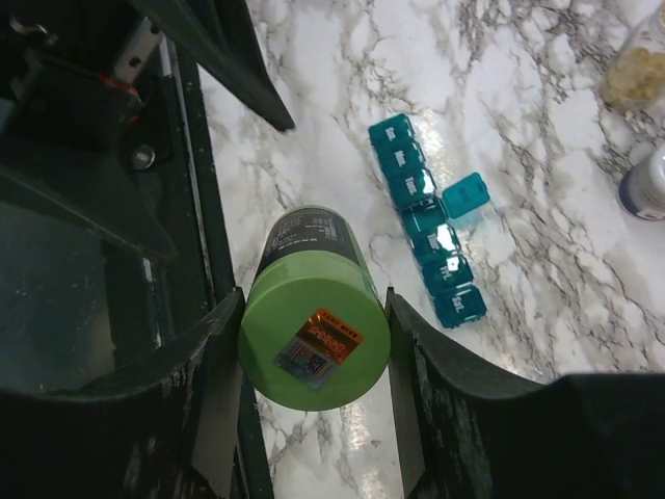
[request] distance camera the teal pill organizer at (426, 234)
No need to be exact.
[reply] 36cm
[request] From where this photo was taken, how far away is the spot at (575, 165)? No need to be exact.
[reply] 36cm
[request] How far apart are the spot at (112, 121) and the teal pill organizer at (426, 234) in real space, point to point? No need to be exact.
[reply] 25cm
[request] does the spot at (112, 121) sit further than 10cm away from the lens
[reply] Yes
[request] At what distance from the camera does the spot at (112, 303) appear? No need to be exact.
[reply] 46cm
